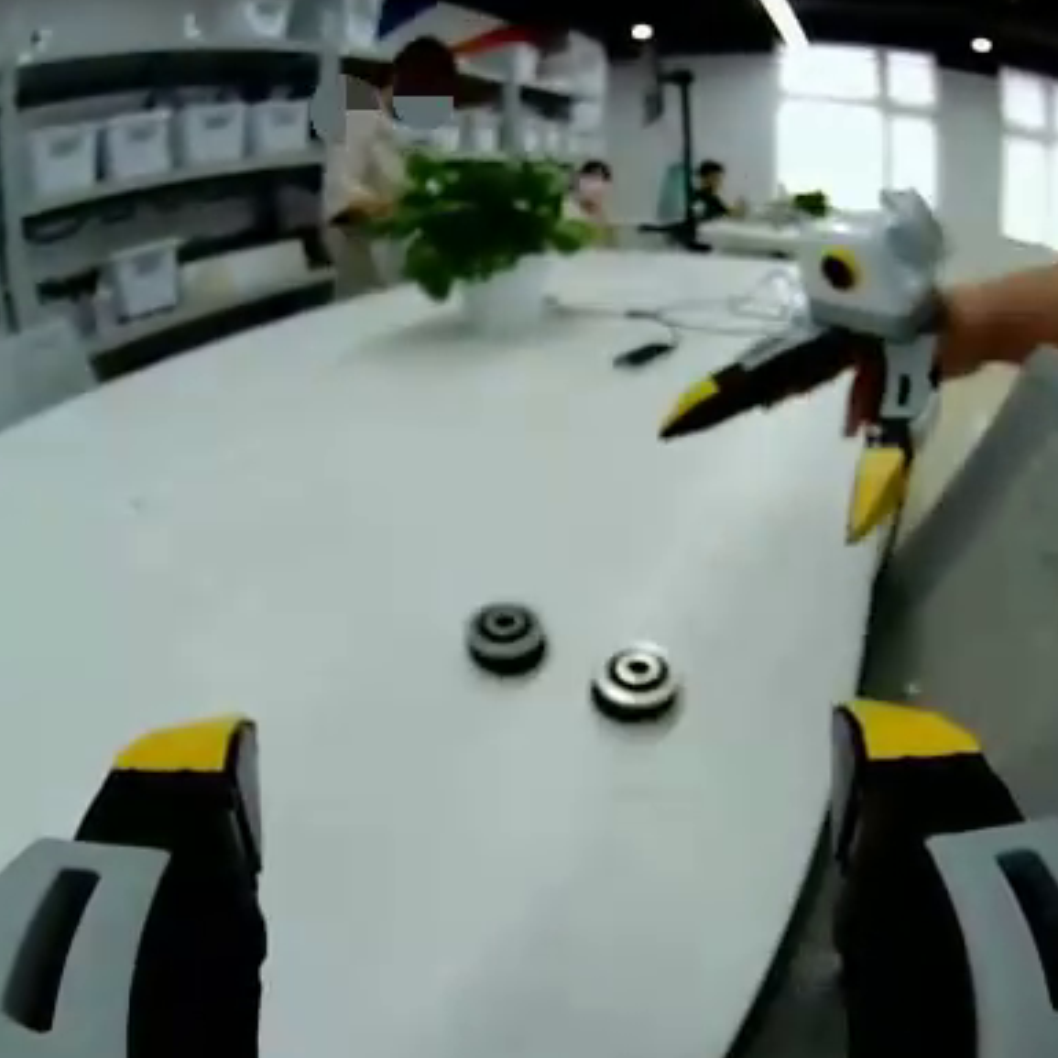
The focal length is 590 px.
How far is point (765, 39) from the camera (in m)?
3.832
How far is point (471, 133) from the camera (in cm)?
313.6
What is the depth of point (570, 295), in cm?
121.7
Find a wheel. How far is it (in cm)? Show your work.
Pixel: (504, 638)
Opposite edges: (465, 638), (545, 638)
Apparent span = 545 - 465 = 80 px
Actual span ≈ 4.1 cm
Depth = focal length × actual span / apparent span = 590 × 4.1 / 80 = 30.2 cm
